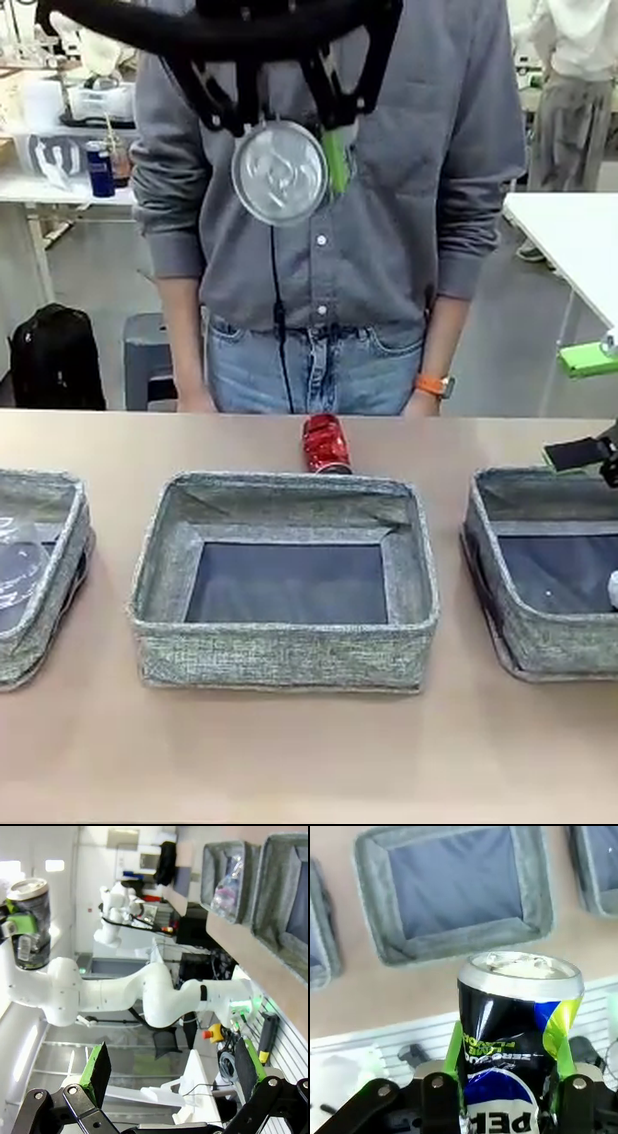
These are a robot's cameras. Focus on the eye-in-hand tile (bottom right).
Between the point at (399, 1070) and the crushed black printed can at (511, 1049), what's the distance in inches?
=> 29.7
If you measured straight from the point at (516, 1003) to the point at (391, 988) with a ruler, what would you get in inches?
=> 20.3
What is the direct line distance between the point at (397, 1054) and the point at (535, 990) in inches?
=> 28.5
